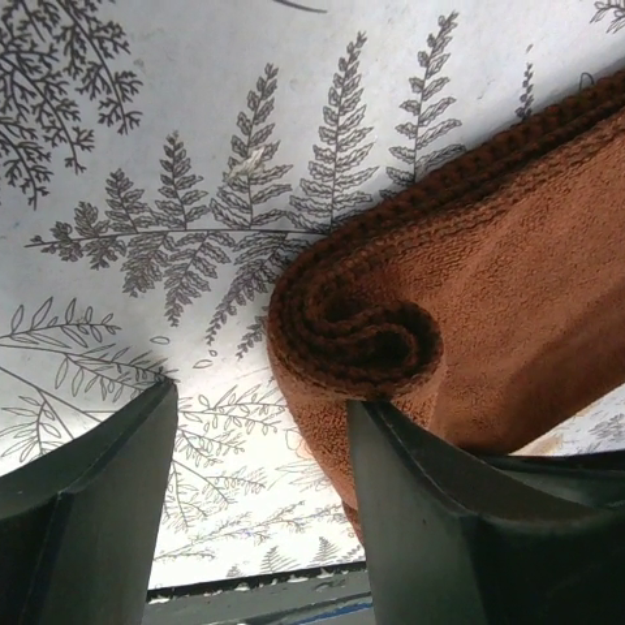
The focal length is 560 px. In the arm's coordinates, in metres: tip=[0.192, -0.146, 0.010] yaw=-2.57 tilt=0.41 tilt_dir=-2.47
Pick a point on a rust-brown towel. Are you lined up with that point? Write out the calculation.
Rust-brown towel: pixel (617, 227)
Going straight down, the gripper lands at: (245, 364)
Gap right in the image ≈ 0.117 m
Gap up in the image ≈ 0.019 m
Image right, in the arm's axes = (cos(yaw), sin(yaw)) = (cos(-2.57), sin(-2.57)) = (-0.841, -0.541)
Image up, in the arm's axes = (-sin(yaw), cos(yaw)) = (0.541, -0.841)
Move = gap right · image right + gap up · image up = 0.117 · (-0.841, -0.541) + 0.019 · (0.541, -0.841) = (-0.088, -0.079) m
Goal = tip + move = (0.192, -0.146) + (-0.088, -0.079) = (0.104, -0.225) m
Distance to move = √((-0.088)² + (-0.079)²) = 0.118 m
Lined up (within 0.02 m)? 0.118 ≥ 0.02, so no
